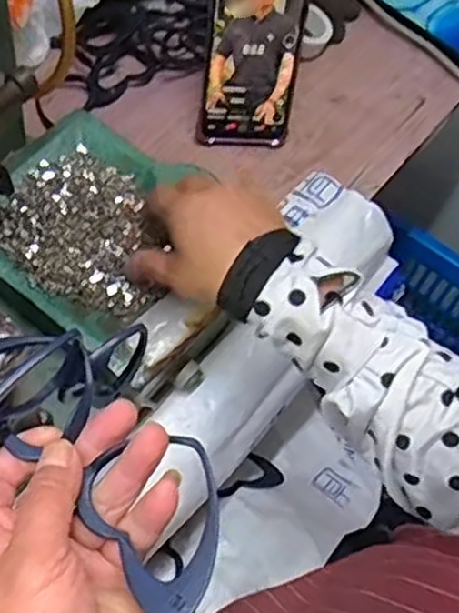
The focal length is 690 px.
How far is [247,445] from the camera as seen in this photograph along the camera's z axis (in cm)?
52.2

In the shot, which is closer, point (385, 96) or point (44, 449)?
point (44, 449)

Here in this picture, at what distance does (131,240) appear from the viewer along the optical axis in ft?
1.60

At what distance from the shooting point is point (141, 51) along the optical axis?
2.192ft

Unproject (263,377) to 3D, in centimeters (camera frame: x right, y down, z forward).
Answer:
(2.1, 5.2, 50.0)

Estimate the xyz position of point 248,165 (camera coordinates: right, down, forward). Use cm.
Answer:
(1.3, -12.2, 61.8)

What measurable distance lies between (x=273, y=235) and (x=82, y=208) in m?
0.15

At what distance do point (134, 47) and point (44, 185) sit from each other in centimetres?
25.1

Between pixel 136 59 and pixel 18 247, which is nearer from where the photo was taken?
pixel 18 247

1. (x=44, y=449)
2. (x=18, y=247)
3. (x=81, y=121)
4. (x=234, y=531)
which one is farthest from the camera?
(x=234, y=531)

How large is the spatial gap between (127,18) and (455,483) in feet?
1.66

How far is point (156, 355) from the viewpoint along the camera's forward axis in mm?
444

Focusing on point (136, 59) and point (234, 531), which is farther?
point (136, 59)

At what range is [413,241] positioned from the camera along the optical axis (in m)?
1.07

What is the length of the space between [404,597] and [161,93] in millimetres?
497

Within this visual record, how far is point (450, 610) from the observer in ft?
0.92

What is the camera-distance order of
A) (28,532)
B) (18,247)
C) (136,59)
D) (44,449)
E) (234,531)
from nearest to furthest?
(28,532) → (44,449) → (18,247) → (234,531) → (136,59)

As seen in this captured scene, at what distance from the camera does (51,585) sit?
230 mm

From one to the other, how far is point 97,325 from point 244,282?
114 millimetres

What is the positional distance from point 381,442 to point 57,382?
0.21 m

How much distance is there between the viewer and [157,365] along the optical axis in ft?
1.45

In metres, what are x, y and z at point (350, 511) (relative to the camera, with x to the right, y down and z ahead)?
(0.111, 0.197, 0.676)

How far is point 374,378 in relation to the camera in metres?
0.39
